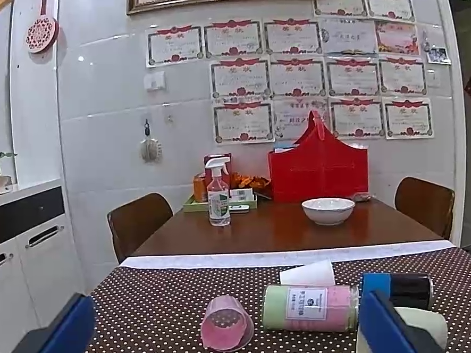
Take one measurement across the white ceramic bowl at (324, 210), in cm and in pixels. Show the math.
Physical size: about 14.6 cm
Edge pixels: (304, 211), (352, 211)
Size in the image = 352 - 304 = 48 px
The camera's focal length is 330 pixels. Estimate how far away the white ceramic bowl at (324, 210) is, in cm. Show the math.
Distance from the camera = focal length * physical size / size in the image = 330 * 14.6 / 48 = 100.4 cm
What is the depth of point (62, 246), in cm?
156.3
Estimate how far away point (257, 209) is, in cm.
123.3
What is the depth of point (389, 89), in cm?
137.6
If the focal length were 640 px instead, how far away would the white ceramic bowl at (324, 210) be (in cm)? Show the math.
Distance from the camera = focal length * physical size / size in the image = 640 * 14.6 / 48 = 194.7 cm
